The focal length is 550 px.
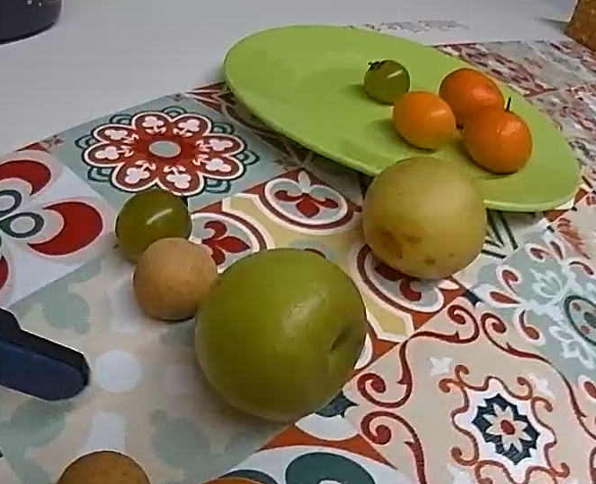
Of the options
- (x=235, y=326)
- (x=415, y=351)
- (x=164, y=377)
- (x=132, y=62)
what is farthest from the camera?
(x=132, y=62)

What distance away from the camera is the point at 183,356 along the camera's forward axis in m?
0.18

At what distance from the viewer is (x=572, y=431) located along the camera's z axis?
0.18 m

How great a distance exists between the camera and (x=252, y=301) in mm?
143

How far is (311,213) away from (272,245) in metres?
0.03

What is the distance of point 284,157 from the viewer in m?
0.28

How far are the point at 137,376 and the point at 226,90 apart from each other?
0.701 feet

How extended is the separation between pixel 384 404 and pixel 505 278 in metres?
0.10

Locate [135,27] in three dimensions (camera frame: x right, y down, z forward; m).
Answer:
(-0.121, -0.180, 0.410)

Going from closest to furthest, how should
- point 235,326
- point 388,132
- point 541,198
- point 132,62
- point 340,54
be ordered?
point 235,326 → point 541,198 → point 388,132 → point 132,62 → point 340,54

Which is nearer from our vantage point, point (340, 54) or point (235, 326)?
point (235, 326)

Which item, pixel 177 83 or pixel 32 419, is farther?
pixel 177 83

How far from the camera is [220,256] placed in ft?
0.70

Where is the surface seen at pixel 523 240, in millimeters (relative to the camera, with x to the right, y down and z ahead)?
(115, -7, 271)

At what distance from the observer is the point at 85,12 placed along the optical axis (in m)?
0.44

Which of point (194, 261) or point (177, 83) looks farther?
point (177, 83)

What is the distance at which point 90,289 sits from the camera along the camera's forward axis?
19.2 centimetres

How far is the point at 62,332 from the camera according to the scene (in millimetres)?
175

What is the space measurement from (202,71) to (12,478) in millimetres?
284

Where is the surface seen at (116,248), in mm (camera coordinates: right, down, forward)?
(-70, 0, 209)

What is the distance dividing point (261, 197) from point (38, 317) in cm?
11.2

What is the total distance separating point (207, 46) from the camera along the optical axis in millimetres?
386

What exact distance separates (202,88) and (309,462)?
24.6 cm
